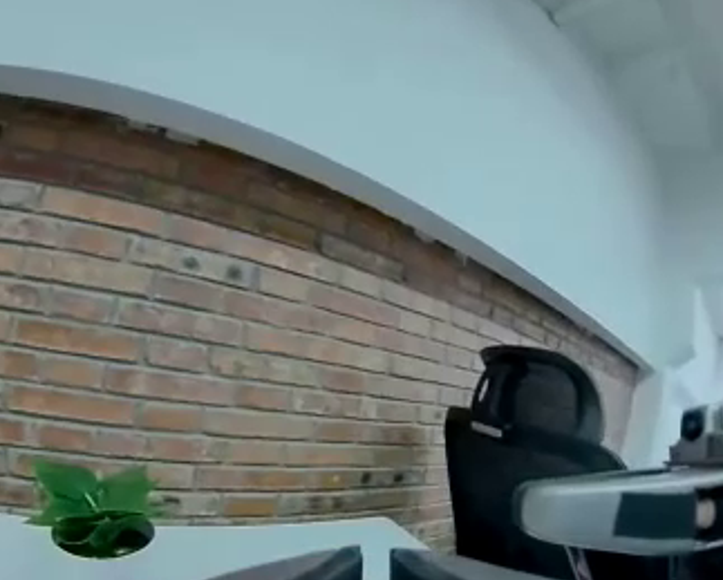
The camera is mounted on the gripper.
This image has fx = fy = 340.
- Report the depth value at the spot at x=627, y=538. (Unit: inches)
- ~3.5 in
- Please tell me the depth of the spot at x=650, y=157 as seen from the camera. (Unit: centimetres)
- ~201.0 cm
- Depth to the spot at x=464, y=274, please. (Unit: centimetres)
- ~101.7 cm
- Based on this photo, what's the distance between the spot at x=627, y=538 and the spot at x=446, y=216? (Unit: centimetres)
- ~77.5 cm
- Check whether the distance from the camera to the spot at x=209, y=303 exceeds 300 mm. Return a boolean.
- true
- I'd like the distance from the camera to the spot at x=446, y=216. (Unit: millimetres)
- ~807 mm
